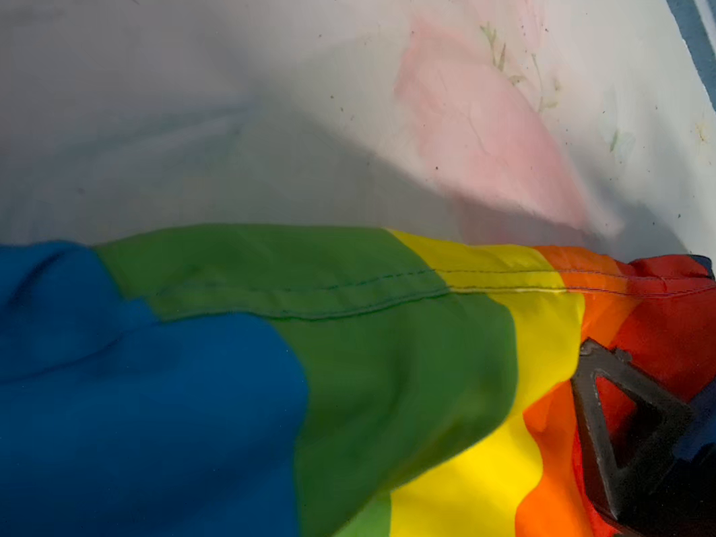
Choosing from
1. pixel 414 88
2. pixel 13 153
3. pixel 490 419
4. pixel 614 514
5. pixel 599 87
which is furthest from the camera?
pixel 599 87

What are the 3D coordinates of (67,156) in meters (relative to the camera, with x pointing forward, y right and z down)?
(0.097, -0.059, -0.021)

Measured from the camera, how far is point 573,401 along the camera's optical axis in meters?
0.195

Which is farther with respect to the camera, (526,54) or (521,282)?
(526,54)

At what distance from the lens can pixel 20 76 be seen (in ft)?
0.303

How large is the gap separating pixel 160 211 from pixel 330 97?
0.058 meters

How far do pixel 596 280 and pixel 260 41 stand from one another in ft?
0.487

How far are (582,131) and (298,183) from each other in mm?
170

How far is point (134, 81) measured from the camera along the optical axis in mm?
104

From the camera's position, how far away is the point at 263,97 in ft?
0.402

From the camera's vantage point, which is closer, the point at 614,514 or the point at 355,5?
the point at 355,5

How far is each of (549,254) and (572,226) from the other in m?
0.069

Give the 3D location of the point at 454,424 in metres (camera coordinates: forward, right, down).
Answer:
(0.112, 0.025, 0.037)

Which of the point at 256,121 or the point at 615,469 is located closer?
the point at 256,121

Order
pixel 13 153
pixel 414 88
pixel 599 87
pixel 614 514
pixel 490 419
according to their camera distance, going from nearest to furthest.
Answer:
pixel 13 153
pixel 490 419
pixel 414 88
pixel 614 514
pixel 599 87

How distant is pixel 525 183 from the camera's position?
0.197 m

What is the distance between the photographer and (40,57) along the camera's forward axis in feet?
0.310

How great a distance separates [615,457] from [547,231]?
101mm

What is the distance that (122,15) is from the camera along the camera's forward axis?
0.338ft

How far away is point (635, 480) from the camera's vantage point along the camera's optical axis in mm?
194

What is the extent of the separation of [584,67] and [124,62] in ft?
0.710

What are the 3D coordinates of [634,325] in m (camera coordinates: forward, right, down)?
(0.216, 0.137, 0.027)

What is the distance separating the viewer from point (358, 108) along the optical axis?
0.465 feet
